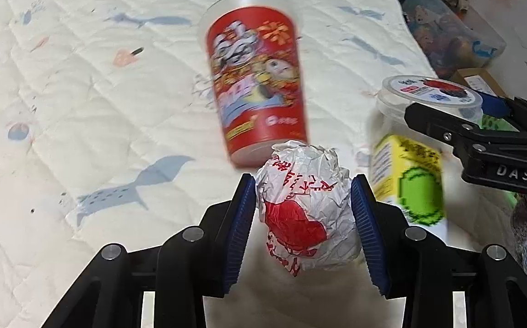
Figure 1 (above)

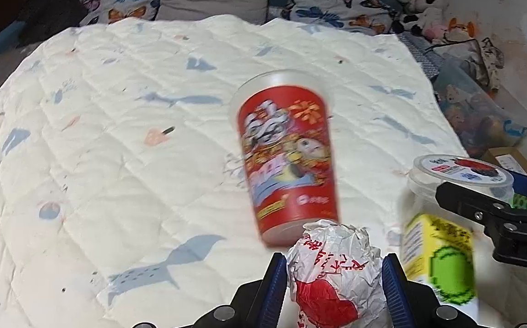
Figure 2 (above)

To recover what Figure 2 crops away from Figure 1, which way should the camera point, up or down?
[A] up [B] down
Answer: [B] down
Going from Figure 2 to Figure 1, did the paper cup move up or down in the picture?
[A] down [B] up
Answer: [B] up
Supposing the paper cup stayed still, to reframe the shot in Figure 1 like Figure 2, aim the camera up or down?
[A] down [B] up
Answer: [B] up
